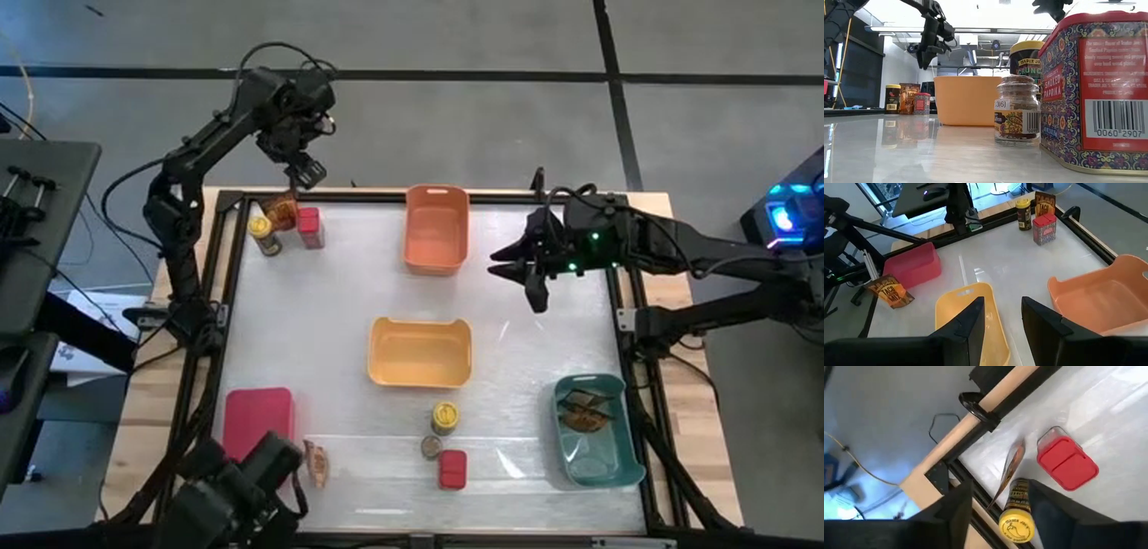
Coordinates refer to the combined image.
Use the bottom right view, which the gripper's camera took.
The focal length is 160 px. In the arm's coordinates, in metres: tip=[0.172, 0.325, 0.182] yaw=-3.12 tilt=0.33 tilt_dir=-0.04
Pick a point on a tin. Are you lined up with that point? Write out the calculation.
Tin: at (1067, 465)
Where the gripper would land: (1029, 436)
Error right in the picture ≈ 0.053 m
Error up in the picture ≈ -0.017 m
Picture right, in the arm's axes = (cos(yaw), sin(yaw)) = (cos(-3.12), sin(-3.12)) = (-1.000, -0.022)
Picture up, in the arm's axes = (-sin(yaw), cos(yaw)) = (0.022, -1.000)
Move = error right * picture right + error up * picture up = 0.053 * (-1.000, -0.022) + (-0.017) * (0.022, -1.000) = (-0.053, 0.016) m
New position = tip + move = (0.172, 0.325) + (-0.053, 0.016) = (0.119, 0.341) m
Distance to move = sqrt((-0.053)^2 + 0.016^2) = 0.055 m
Lined up (within 0.02 m)? 0.055 >= 0.02, so no
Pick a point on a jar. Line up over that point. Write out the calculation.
Jar: at (1016, 518)
Where the gripper would land: (1029, 436)
Error right in the picture ≈ 0.000 m
Error up in the picture ≈ -0.087 m
Picture right, in the arm's axes = (cos(yaw), sin(yaw)) = (cos(-3.12), sin(-3.12)) = (-1.000, -0.022)
Picture up, in the arm's axes = (-sin(yaw), cos(yaw)) = (0.022, -1.000)
Move = error right * picture right + error up * picture up = 0.000 * (-1.000, -0.022) + (-0.087) * (0.022, -1.000) = (-0.002, 0.087) m
New position = tip + move = (0.172, 0.325) + (-0.002, 0.087) = (0.170, 0.412) m
Distance to move = sqrt((-0.002)^2 + 0.087^2) = 0.087 m
Lined up before the move (within 0.02 m)? 0.087 >= 0.02, so no
